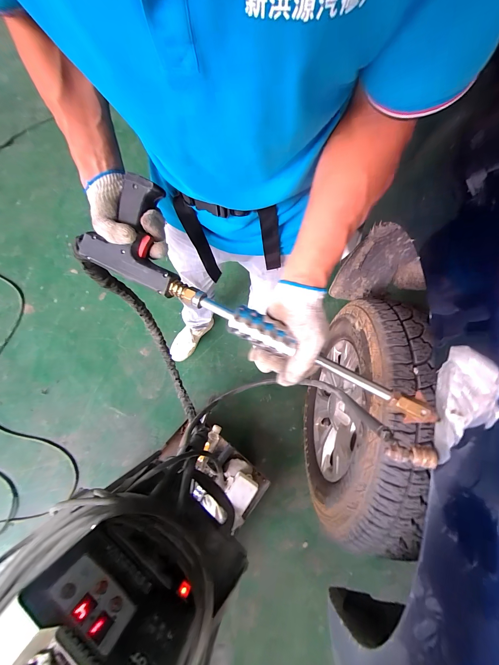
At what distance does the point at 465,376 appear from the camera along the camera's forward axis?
308mm

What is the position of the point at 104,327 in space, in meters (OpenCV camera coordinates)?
(-0.712, -0.024, 1.283)

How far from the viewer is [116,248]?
0.405 m

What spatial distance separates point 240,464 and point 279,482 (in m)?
0.214

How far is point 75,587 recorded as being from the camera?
33.5cm

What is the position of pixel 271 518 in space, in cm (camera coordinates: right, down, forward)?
(8.5, 70.9, 99.6)

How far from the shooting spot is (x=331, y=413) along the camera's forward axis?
0.850 meters

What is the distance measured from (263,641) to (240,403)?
0.784m

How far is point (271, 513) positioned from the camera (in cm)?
100.0

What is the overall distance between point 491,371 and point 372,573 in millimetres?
1166

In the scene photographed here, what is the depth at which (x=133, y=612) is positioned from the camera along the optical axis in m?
0.350

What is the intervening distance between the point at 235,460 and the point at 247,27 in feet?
3.490

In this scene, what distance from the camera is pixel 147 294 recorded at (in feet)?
4.100

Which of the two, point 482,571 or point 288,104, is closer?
point 288,104

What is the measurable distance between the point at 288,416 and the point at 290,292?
3.136 feet

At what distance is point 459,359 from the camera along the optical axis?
31.9 cm

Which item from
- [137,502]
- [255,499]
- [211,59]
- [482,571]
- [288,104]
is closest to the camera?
[211,59]

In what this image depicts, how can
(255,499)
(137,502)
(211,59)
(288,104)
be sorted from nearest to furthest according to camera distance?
(211,59) → (288,104) → (137,502) → (255,499)

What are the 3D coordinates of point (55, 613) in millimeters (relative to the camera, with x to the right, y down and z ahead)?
(-226, 328, 304)

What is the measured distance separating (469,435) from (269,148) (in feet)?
1.249

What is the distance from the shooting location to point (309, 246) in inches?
13.50

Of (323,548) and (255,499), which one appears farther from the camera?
(323,548)

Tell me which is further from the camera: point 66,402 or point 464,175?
point 66,402
